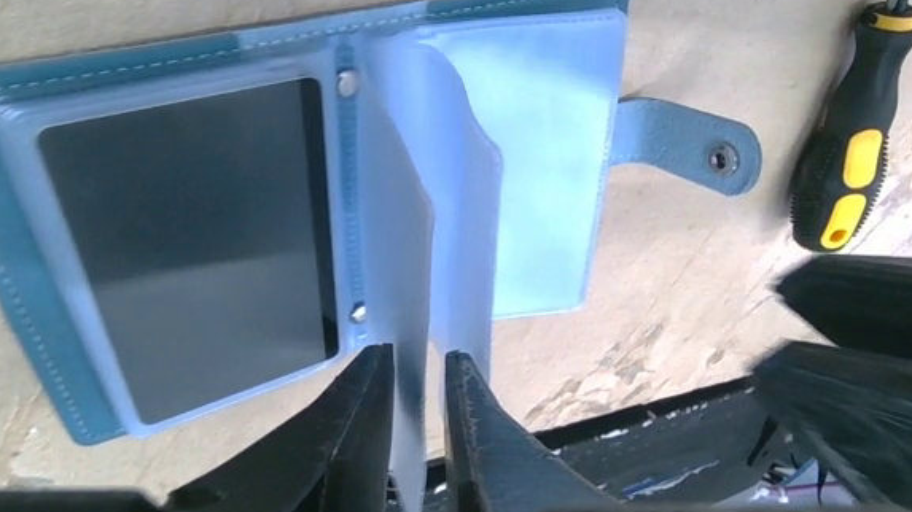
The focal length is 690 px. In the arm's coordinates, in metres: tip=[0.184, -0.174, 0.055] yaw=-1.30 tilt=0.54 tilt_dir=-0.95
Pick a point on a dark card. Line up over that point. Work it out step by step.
Dark card: at (191, 236)
Going straight down, the gripper lands at: (344, 258)
Error right in the image ≈ -0.035 m
Error up in the image ≈ 0.021 m
Image right, in the arm's axes = (cos(yaw), sin(yaw)) = (cos(-1.30), sin(-1.30)) = (0.267, -0.964)
Image up, in the arm's axes = (-sin(yaw), cos(yaw)) = (0.964, 0.267)
Move = error right × image right + error up × image up = -0.035 × (0.267, -0.964) + 0.021 × (0.964, 0.267) = (0.011, 0.039) m
New position = tip + move = (0.184, -0.174) + (0.011, 0.039) = (0.195, -0.135) m
Distance to move = √(0.011² + 0.039²) = 0.041 m
Lined up to begin with (within 0.02 m)? 0.041 ≥ 0.02, so no
